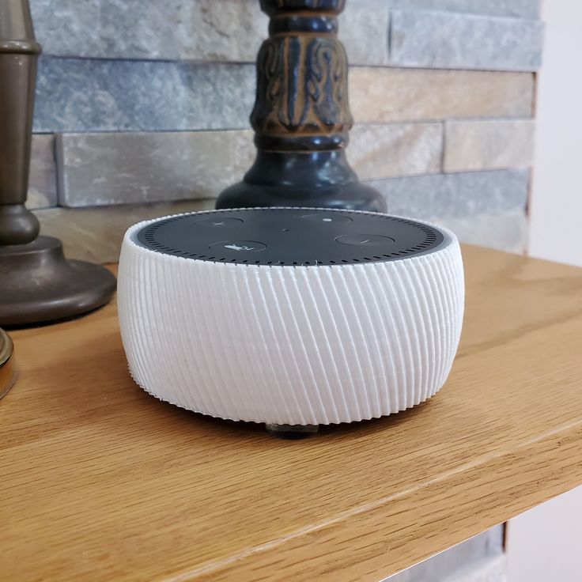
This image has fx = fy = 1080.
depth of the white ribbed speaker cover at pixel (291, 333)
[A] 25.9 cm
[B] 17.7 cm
A
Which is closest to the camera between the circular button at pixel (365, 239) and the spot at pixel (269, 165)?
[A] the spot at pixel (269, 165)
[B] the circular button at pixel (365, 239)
B
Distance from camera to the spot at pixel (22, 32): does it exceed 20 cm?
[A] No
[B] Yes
B
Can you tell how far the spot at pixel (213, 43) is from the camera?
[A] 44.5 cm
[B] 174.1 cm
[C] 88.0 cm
A
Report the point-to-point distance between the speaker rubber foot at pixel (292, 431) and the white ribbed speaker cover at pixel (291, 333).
2.8 cm
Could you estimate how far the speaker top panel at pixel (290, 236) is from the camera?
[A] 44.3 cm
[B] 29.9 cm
B
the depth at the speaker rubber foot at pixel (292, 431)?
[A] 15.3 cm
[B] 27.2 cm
B
